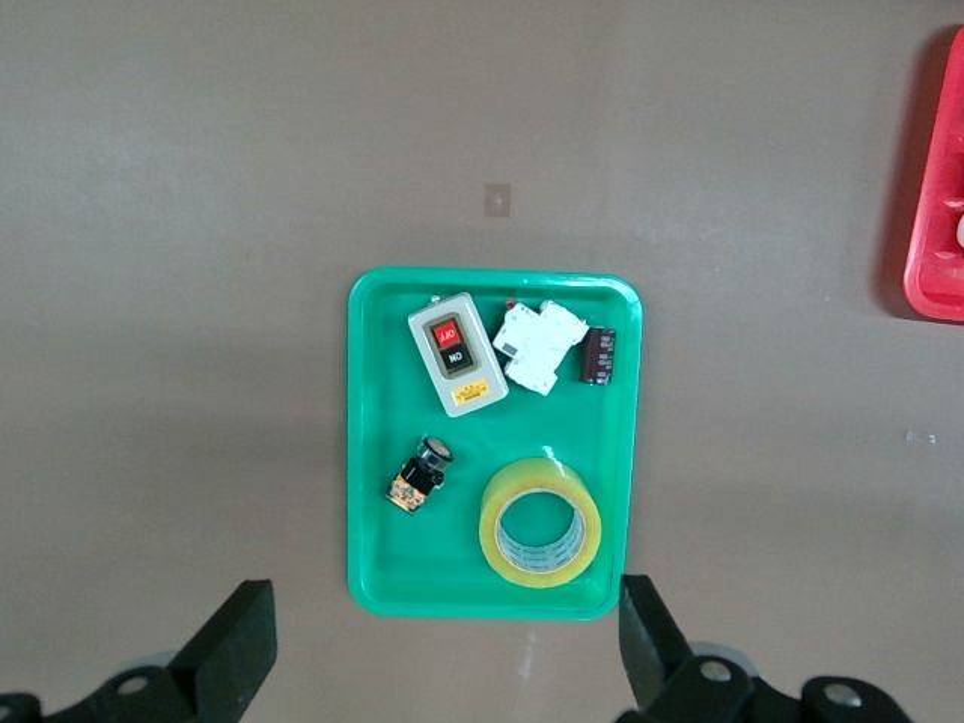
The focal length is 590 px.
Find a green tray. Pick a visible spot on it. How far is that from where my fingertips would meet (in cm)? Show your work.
Where the fingertips would meet: pixel (450, 588), depth ~ 16.4 cm
Green tray: pixel (369, 452), depth ~ 54.6 cm
Ahead = object depth - fingertip depth = 54.6 - 16.4 = 38.2 cm
Right of the fingertips ~ -9.9 cm
Down from the fingertips ~ 1.7 cm
Total distance = sqrt(ahead**2 + right**2 + down**2) = sqrt(38.2**2 + (-9.9)**2 + 1.7**2) = 39.5 cm
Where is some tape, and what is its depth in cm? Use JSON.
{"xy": [539, 521], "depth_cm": 57.7}
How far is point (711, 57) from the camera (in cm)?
51.5
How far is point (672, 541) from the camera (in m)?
0.582
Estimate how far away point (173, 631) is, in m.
0.588
